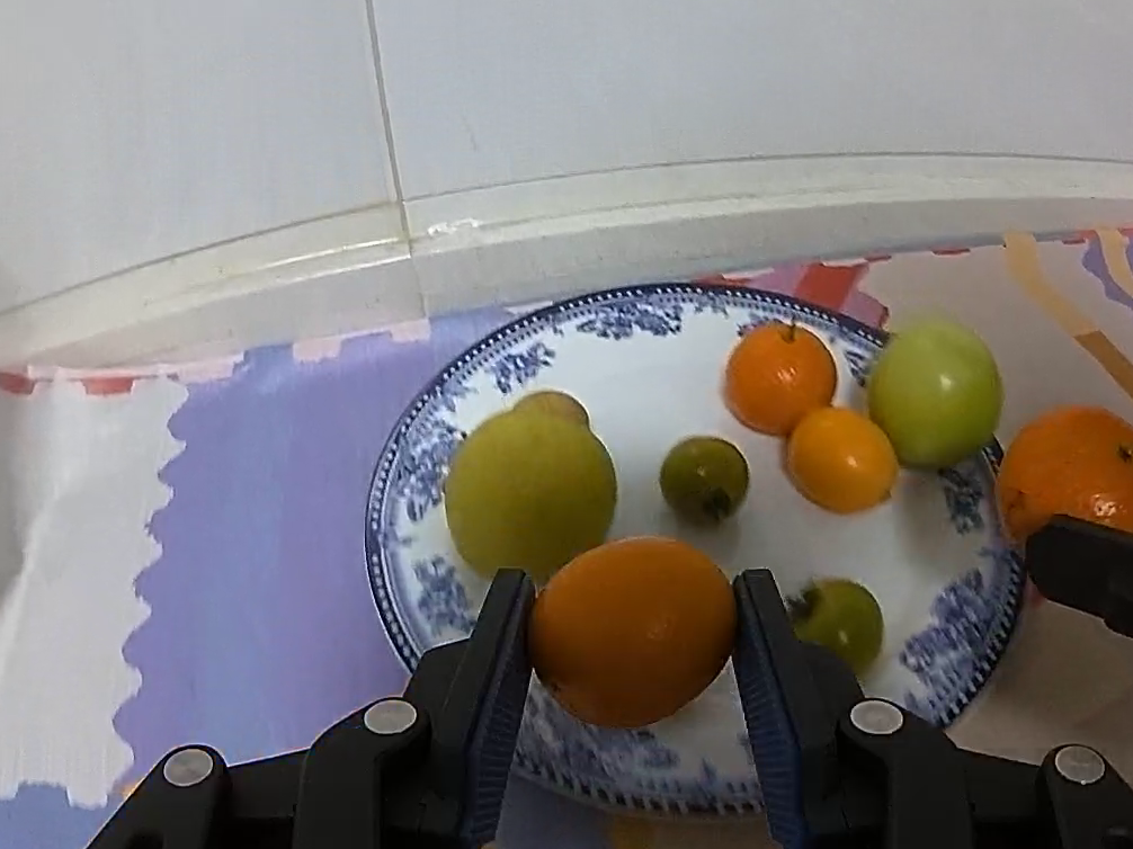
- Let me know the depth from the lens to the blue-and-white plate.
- roughly 28.0 cm
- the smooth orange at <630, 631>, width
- roughly 3.4 cm
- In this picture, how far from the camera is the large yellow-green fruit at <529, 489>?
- roughly 17.8 cm
